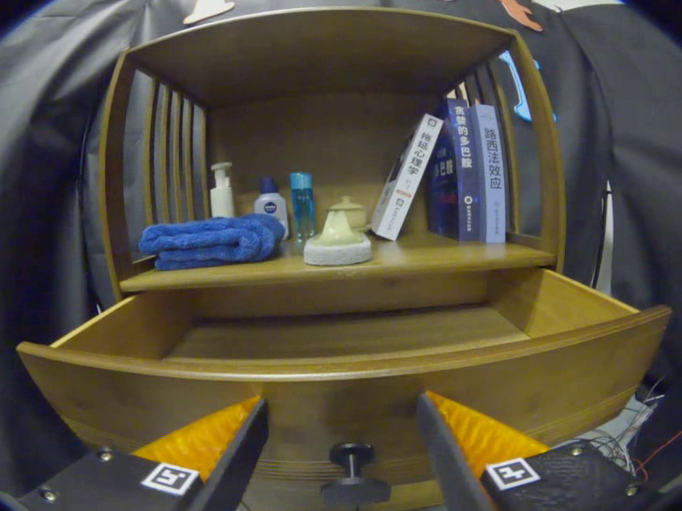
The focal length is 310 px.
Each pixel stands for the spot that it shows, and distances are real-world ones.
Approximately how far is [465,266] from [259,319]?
1.017 ft

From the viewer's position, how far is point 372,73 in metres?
0.484

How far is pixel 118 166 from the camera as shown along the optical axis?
0.294 meters

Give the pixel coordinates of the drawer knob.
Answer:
(353,474)

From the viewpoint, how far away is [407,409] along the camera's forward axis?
0.132 meters

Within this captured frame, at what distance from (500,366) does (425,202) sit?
0.517 m

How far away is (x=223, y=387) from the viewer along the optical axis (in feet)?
0.423

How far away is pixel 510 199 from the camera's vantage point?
1.313ft

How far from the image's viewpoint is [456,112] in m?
0.408

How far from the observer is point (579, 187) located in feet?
2.283

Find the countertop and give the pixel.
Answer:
(450,258)

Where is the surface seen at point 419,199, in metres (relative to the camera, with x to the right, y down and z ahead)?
(0.160, -0.134, 0.612)

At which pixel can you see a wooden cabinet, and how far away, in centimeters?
(337,57), 41.4 centimeters

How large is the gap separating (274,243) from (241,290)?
0.420 feet

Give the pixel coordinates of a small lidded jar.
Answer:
(353, 216)

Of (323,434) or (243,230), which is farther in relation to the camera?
(243,230)

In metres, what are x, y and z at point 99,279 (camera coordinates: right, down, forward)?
(-0.608, 0.049, 0.596)

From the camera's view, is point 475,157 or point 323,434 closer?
point 323,434

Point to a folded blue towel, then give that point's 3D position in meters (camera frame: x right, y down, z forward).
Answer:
(211,242), at (-0.151, -0.020, 0.337)

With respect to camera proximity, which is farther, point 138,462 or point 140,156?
point 140,156

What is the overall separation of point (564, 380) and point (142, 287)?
1.310 ft

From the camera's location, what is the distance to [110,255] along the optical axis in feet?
0.929
